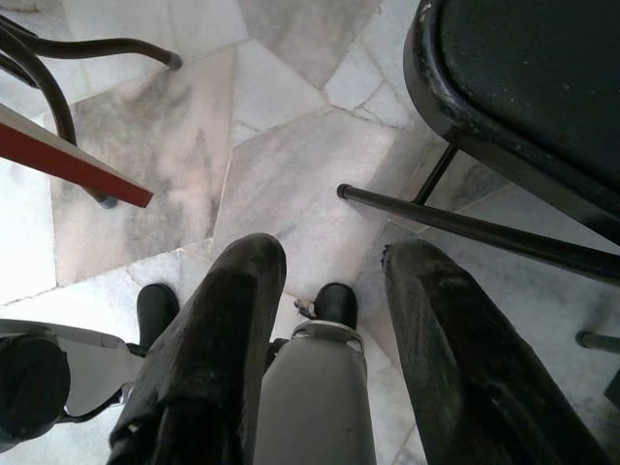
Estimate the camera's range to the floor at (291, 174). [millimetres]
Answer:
665 millimetres
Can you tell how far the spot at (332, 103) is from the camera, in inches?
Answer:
26.2 inches
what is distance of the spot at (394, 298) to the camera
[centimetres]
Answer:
10.0 centimetres
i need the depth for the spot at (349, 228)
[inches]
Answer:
25.7 inches
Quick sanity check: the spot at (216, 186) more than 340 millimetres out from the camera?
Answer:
yes
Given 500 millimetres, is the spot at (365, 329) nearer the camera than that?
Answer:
no
